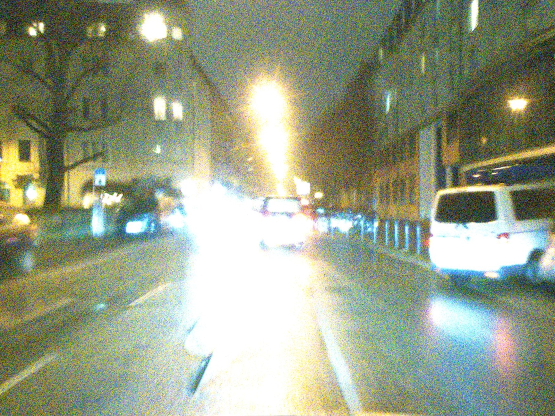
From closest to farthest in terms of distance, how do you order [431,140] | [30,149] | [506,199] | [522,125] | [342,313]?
[342,313]
[506,199]
[522,125]
[431,140]
[30,149]

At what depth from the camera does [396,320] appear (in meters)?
7.75

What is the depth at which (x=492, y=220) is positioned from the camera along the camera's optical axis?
1015cm

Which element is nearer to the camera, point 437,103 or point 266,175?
point 266,175

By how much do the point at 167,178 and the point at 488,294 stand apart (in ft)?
134

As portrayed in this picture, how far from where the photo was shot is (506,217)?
962 cm

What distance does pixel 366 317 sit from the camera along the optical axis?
7919 millimetres

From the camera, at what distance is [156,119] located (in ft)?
165

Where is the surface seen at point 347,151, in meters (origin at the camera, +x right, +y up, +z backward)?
(5.63, 4.38, -45.12)

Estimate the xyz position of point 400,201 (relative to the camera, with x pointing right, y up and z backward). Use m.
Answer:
(11.24, 0.55, -51.20)

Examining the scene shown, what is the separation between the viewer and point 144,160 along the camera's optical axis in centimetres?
5088

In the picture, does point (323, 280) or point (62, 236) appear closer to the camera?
point (323, 280)

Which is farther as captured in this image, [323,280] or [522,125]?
[522,125]

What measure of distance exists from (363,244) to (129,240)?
997cm

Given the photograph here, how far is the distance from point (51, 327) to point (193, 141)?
46903 mm

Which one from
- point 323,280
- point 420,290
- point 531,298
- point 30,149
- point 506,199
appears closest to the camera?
point 531,298

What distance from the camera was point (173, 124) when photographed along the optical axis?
5041 cm

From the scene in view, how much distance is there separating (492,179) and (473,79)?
18169mm

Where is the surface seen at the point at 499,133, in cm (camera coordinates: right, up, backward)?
(1003, 322, -2517)

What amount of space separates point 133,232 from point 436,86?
81.1 feet

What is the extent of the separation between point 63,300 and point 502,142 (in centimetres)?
2136

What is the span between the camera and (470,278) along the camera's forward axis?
1053 cm

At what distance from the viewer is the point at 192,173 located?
170ft
